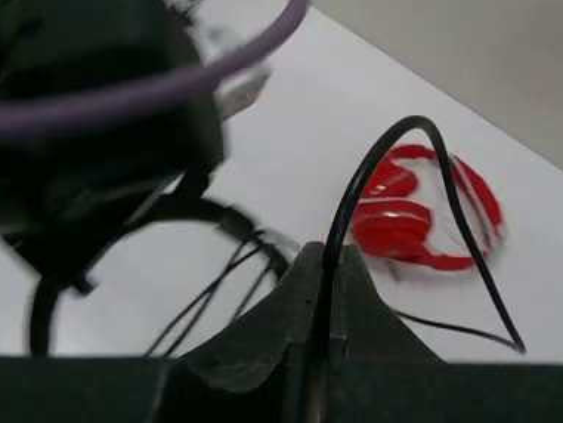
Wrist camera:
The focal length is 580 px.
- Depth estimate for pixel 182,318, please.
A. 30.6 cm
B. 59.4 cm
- B
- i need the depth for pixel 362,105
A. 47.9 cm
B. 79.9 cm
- B
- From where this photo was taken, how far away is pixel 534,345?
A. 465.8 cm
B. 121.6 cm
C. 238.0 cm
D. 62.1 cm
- D
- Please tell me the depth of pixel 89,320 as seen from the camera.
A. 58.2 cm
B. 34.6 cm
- A
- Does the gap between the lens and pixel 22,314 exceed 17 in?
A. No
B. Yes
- B
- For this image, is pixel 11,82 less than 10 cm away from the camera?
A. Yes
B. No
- B
